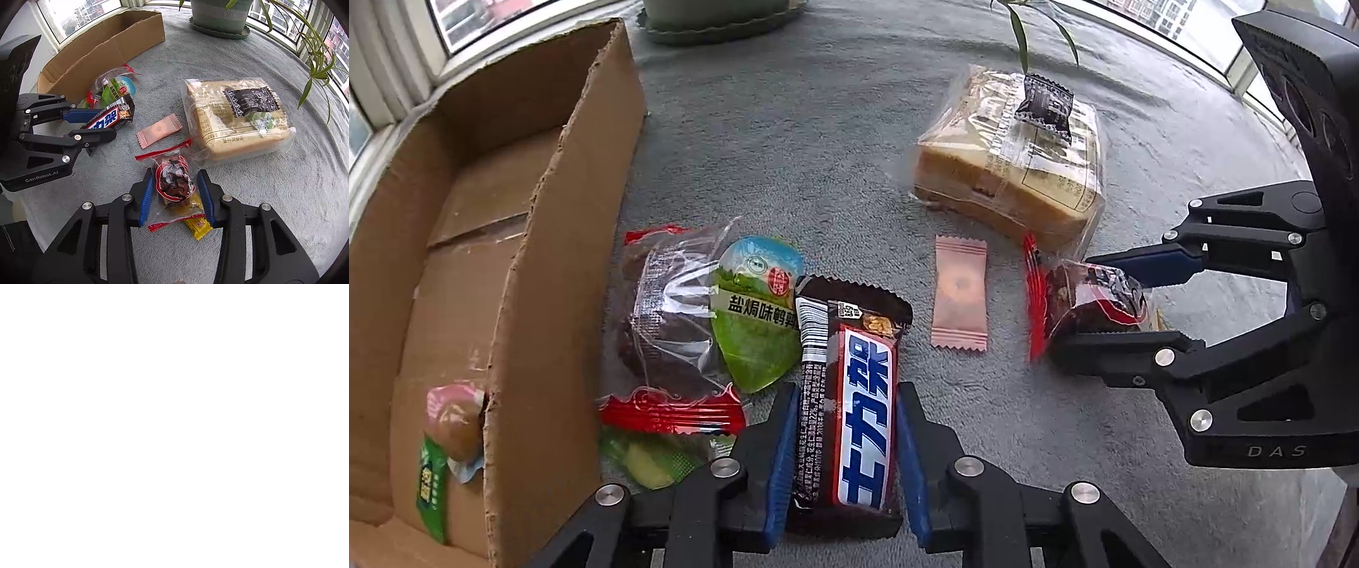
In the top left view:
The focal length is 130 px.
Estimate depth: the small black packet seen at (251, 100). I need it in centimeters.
9.7 cm
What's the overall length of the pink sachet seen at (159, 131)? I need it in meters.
0.049 m
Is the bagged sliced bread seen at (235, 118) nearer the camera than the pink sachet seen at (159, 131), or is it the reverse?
the bagged sliced bread
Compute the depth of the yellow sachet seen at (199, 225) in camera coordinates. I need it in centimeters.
10.0 cm
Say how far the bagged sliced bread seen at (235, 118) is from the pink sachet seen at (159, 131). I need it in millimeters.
79 mm
